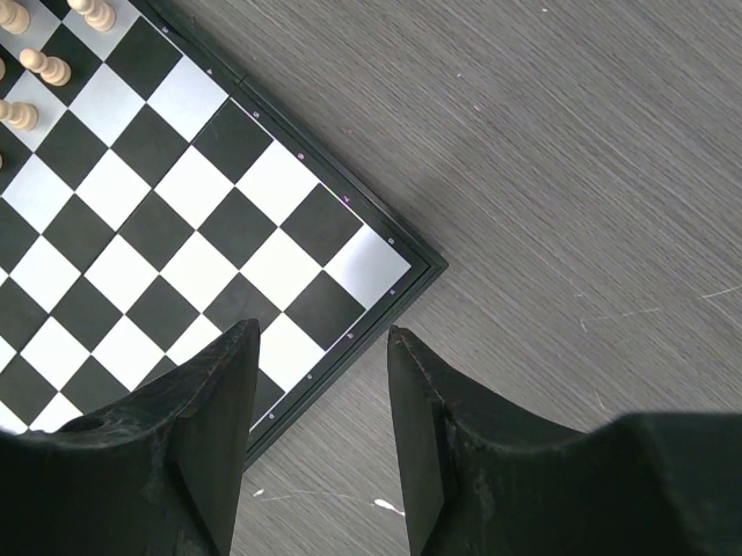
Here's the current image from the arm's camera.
Carrying the board at column 168, row 219 to the pale pawn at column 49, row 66 means a horizontal move to the left in the frame.
Looking at the image, the pale pawn is positioned relative to the board at column 168, row 219 in this vertical direction: up.
